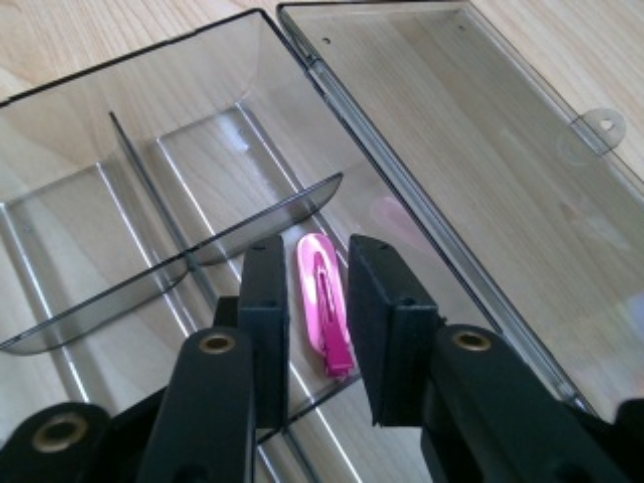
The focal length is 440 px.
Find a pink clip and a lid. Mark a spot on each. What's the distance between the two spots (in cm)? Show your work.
Pink clip: at (316, 254), depth ≈ 15.8 cm
Lid: at (576, 262), depth ≈ 17.8 cm
Difference in the image plane ≈ 10.8 cm
Depth difference = 17.8 − 15.8 = 2.0 cm
Straight-line distance = √(difference in the image plane² + depth difference²) = √(10.8² + 2.0²) = 11.0 cm
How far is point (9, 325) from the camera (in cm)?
14.9
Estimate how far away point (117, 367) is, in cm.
14.6
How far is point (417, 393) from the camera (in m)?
0.07
